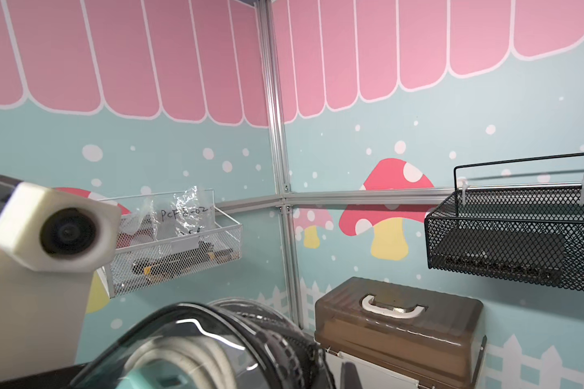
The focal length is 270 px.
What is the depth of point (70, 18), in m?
0.51
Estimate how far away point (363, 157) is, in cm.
69.6
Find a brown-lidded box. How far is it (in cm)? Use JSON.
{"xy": [413, 330], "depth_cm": 48.2}
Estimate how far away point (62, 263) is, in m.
0.11
